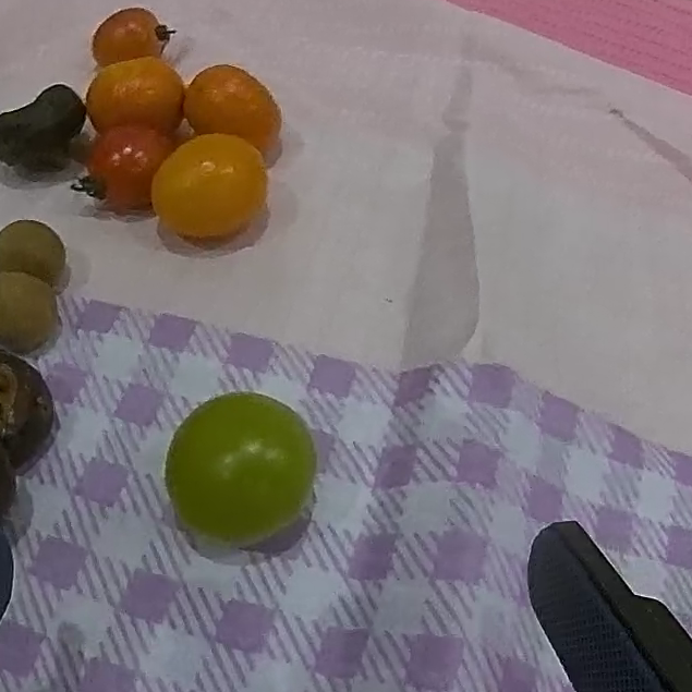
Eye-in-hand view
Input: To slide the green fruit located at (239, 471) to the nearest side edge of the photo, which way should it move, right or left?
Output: Left
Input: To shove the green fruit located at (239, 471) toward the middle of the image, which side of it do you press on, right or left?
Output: Left
